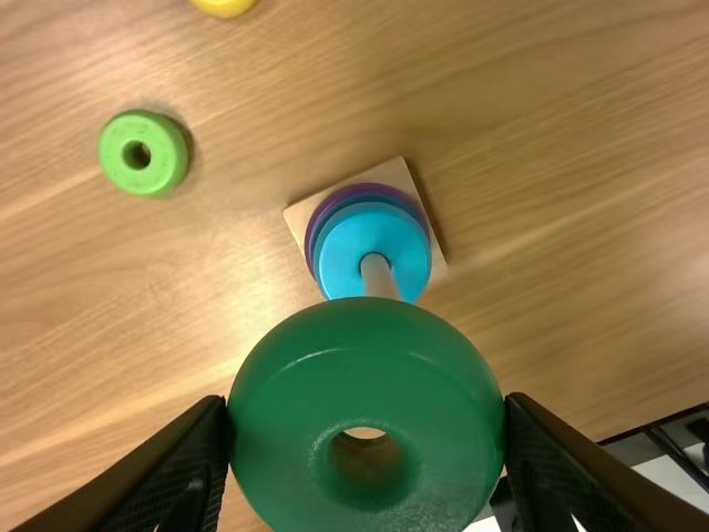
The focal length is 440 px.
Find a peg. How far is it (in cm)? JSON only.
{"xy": [377, 278], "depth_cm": 19.2}
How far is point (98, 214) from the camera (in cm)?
29.1
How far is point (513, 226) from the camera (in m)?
0.302
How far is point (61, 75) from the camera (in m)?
0.267
